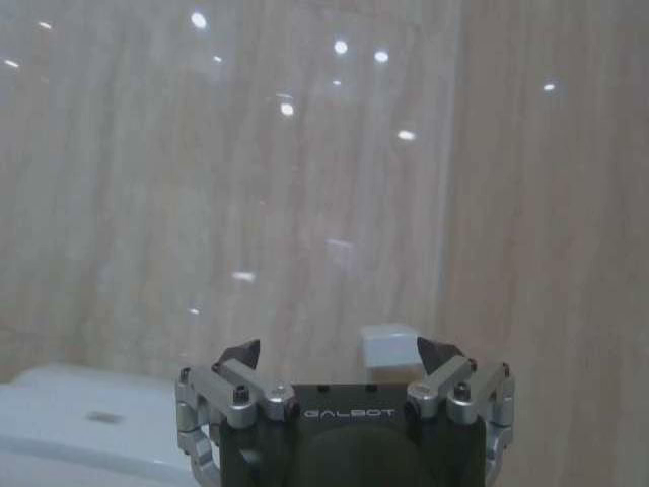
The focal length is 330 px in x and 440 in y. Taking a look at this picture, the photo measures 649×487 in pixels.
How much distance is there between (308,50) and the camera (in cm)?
71.3

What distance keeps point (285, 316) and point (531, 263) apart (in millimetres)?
460

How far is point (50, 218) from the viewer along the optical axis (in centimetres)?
68.2

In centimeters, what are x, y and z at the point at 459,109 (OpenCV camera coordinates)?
(26.6, -20.7, 65.0)

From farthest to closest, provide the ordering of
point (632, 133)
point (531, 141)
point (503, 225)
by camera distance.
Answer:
point (503, 225) → point (531, 141) → point (632, 133)

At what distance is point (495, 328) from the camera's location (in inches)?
16.51

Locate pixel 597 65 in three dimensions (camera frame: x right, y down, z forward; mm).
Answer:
(251, -126, 299)

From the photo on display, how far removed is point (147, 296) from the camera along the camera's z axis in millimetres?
677

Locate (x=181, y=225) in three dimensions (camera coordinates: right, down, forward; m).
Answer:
(-0.310, -0.034, 0.692)

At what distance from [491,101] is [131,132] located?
0.710 meters

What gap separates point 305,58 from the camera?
28.05 inches

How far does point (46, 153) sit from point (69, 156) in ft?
0.166

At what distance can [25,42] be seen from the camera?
712mm

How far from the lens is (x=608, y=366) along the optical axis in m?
0.251

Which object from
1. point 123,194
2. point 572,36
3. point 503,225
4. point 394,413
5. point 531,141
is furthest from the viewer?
point 123,194

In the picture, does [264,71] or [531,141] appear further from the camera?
[264,71]

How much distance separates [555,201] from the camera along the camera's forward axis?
335 millimetres

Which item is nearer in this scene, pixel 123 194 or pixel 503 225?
pixel 503 225

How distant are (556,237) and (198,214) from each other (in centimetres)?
62.8

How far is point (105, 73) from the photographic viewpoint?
0.709 m

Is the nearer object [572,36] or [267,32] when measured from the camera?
[572,36]

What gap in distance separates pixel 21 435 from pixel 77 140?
1.767 feet

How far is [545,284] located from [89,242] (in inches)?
31.65
